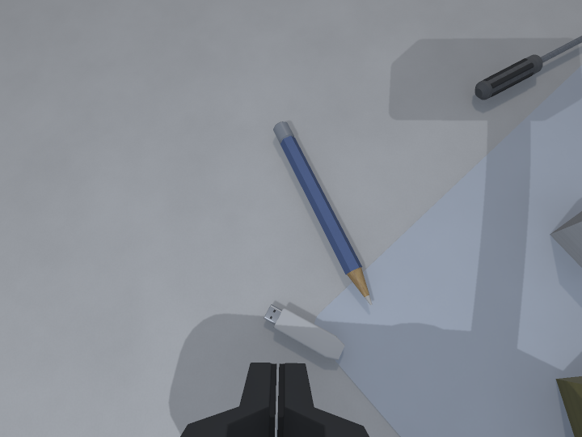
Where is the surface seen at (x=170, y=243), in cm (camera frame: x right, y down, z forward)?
(-7.0, 1.4, 19.6)

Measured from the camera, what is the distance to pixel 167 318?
183mm

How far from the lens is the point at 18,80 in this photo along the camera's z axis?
242 millimetres

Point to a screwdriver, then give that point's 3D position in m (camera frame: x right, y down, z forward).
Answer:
(517, 72), at (0.137, -0.088, 0.204)

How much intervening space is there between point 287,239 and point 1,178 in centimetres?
19.0

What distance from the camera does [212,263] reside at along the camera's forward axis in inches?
7.51

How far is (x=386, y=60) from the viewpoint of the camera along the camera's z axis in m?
0.228

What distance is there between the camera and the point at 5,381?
17.8cm

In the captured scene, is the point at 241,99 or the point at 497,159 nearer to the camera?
the point at 497,159

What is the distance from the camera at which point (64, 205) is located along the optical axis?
208mm

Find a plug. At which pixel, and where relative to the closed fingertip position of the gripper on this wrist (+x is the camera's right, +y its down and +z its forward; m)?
(305, 333), offset (0.013, -0.014, 0.021)

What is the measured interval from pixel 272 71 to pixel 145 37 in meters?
0.102

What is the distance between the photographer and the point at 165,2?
257 mm

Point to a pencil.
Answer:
[322,208]

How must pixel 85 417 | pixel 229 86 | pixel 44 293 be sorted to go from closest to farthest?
pixel 85 417 → pixel 44 293 → pixel 229 86

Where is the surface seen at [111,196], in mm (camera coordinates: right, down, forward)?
(-111, -14, 208)

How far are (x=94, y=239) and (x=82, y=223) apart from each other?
0.043ft

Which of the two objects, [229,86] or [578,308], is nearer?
[578,308]

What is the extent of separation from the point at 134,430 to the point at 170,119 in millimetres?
180

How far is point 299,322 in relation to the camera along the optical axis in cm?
17.1
